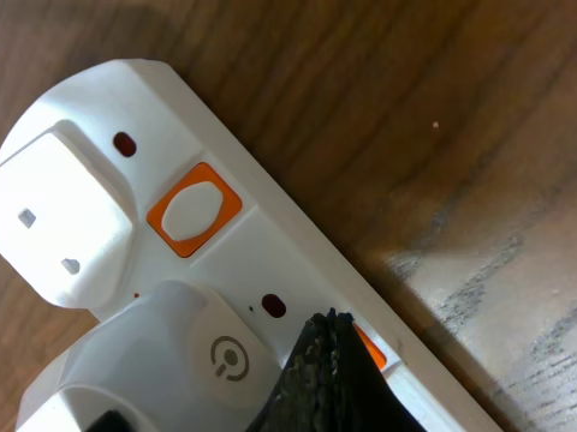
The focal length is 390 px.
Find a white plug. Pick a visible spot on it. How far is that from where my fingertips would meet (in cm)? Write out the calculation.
Where the fingertips would meet: at (310, 357), depth ≈ 9.5 cm
White plug: at (59, 222), depth ≈ 10.5 cm
Forward = object depth − fingertip depth = 10.5 − 9.5 = 1.0 cm
Right of the fingertips ≈ -6.8 cm
Down from the fingertips ≈ -3.3 cm
Total distance = √(forward² + right² + down²) = √(1.0² + (-6.8)² + (-3.3)²) = 7.6 cm
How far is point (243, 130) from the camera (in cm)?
11.7
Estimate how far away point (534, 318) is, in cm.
10.9
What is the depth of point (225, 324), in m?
0.090
